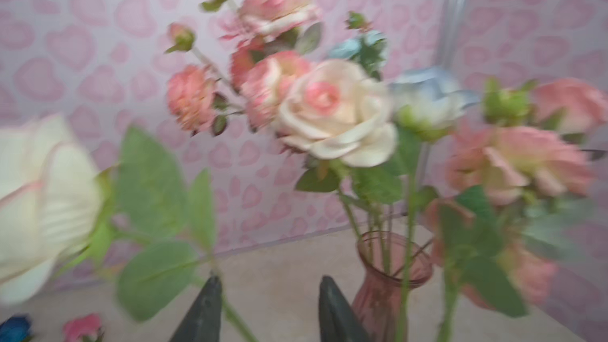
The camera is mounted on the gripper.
Compute the displacement from the fingertips to the bloom at <335, 110> in the end-effector frame. Report lengths in m.
0.044 right; 0.021 up; 0.107 forward

Is the pink vase less than 0.86 m away from the gripper tips or not?
yes

In order to align with the pink rosebud at <191, 88>, should the arm translate left or right?
left

distance camera the pink rosebud at <191, 88>
Report lengths in m. Just the number.
0.291

